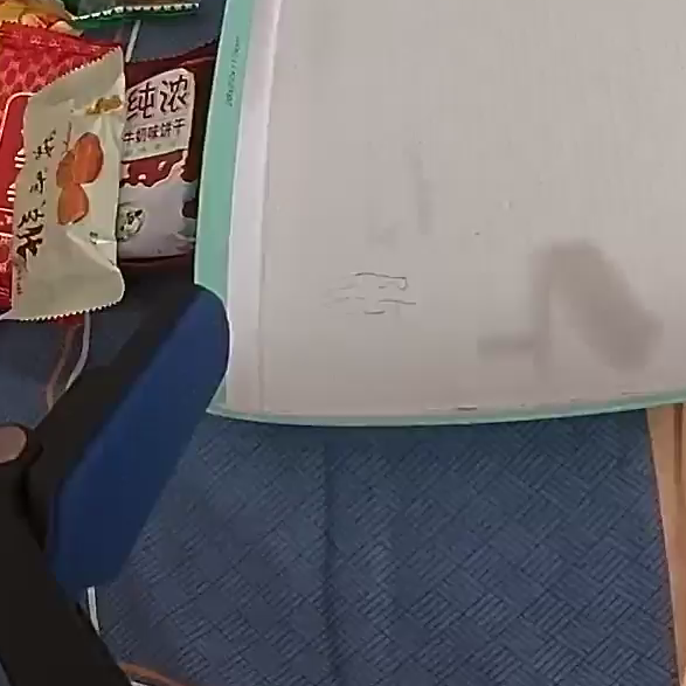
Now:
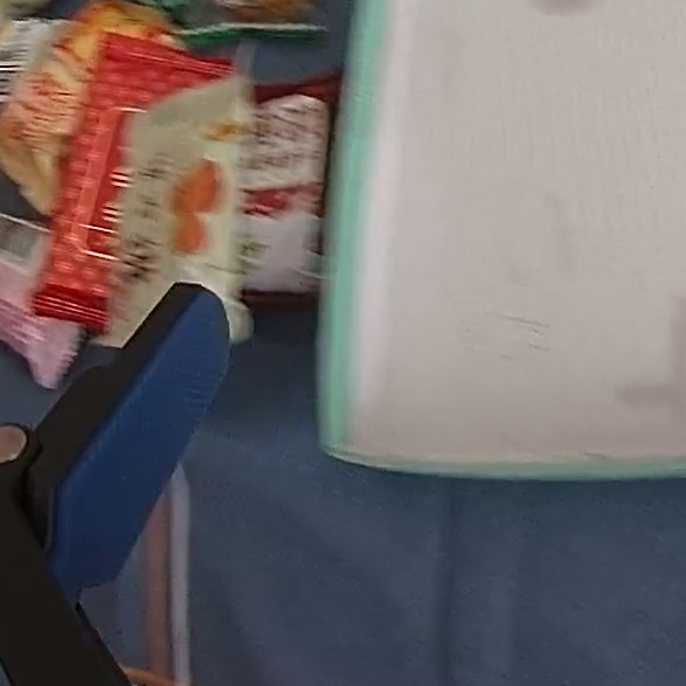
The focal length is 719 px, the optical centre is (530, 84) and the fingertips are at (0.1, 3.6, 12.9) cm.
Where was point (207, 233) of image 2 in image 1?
[89, 203]
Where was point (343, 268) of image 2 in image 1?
[216, 232]
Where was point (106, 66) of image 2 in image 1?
[7, 54]
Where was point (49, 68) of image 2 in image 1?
out of view
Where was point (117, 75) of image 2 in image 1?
[16, 62]
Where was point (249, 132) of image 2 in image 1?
[130, 106]
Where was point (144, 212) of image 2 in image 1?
[36, 188]
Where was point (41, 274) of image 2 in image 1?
out of view
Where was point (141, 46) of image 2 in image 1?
[38, 33]
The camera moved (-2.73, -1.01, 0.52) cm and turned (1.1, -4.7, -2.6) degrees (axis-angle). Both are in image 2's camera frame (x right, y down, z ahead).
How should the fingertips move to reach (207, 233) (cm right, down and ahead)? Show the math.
In image 1: (89, 203)
Lens distortion: too large to triangulate
Estimated depth ≈ 20.3 cm
Right of the camera ≈ -10.0 cm
Down from the camera ≈ 4.6 cm
From the fingertips = (right, down, depth) - fingertips = (-10.0, 4.6, 20.3) - (0.1, 3.6, 12.9) = (-10.1, 1.0, 7.4) cm
Between the fingers? no
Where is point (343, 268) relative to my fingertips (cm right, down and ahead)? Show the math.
In image 1: (216, 232)
Lens distortion: too large to triangulate
Estimated depth ≈ 20.3 cm
Right of the camera ≈ -5.5 cm
Down from the camera ≈ 5.4 cm
From the fingertips = (right, down, depth) - fingertips = (-5.5, 5.4, 20.3) - (0.1, 3.6, 12.9) = (-5.6, 1.8, 7.4) cm
Between the fingers? no
